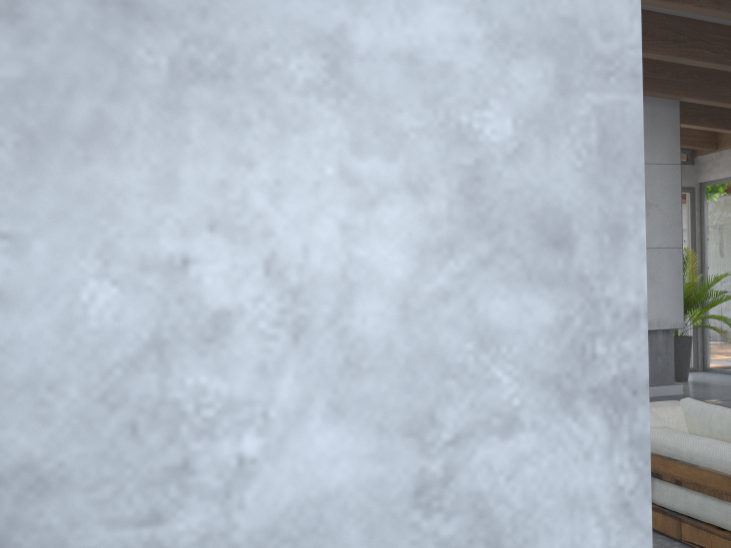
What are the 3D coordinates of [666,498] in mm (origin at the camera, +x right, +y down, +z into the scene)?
(1560, 1164, 4465)

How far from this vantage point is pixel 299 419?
0.57 meters

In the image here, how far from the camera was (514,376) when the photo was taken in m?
0.61

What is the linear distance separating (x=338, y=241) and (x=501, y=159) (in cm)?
13

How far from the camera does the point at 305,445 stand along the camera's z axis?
572 mm

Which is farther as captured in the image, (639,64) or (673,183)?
(673,183)

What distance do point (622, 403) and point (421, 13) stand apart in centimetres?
31

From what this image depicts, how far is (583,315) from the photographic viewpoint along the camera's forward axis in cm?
63

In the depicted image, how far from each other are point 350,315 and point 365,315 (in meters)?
0.01

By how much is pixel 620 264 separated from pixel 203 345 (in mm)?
304

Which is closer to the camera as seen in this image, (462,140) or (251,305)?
(251,305)

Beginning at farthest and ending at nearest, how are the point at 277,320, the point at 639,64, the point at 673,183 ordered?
1. the point at 673,183
2. the point at 639,64
3. the point at 277,320

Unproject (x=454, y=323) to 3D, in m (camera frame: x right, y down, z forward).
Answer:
(0.06, 0.03, 0.60)

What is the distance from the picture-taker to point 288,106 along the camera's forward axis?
58 cm

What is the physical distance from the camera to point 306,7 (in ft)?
1.90

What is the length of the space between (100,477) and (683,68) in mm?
9921

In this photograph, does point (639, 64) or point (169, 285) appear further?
point (639, 64)

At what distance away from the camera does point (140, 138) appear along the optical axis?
1.80 feet

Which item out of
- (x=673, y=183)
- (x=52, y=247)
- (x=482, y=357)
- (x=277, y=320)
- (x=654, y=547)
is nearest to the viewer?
(x=52, y=247)

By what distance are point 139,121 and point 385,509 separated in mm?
294

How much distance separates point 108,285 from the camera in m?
0.54

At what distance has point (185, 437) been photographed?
0.55m

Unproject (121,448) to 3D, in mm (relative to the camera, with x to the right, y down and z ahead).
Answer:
(-148, 106, 541)
